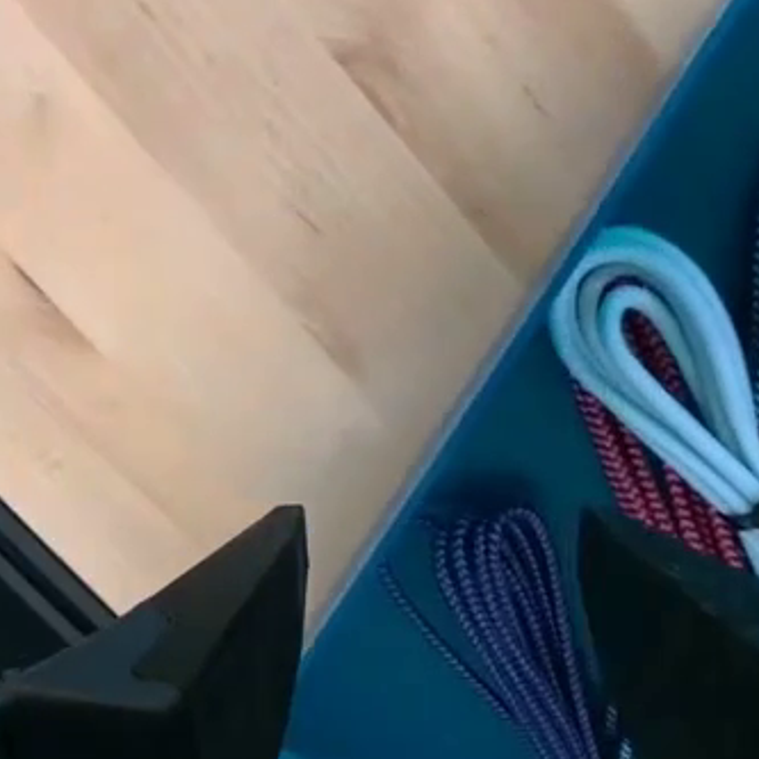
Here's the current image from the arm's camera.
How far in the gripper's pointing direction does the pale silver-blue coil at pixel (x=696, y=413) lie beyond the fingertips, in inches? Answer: 1.6 in
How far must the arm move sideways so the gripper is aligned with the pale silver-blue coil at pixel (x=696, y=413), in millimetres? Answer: right 51 mm
